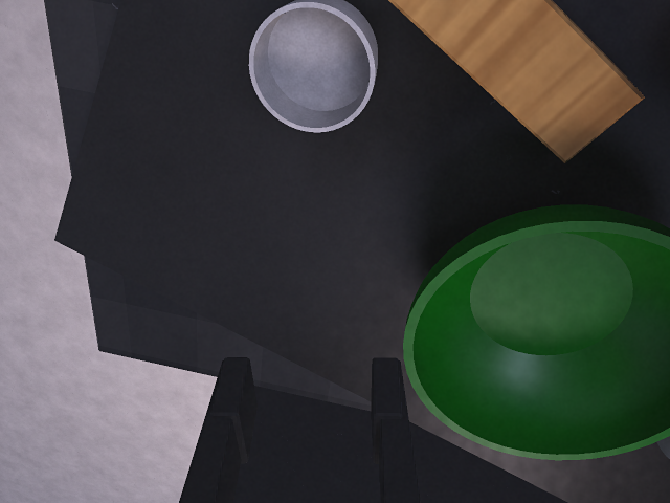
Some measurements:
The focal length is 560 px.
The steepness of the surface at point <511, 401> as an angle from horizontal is 55 degrees.
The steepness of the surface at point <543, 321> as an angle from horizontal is 0 degrees.
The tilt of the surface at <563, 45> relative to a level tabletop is 0 degrees.
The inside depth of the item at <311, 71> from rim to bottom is 12 mm.
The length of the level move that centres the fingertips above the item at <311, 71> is 65 mm.
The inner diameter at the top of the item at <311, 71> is 31 mm.
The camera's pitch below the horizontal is 55 degrees.
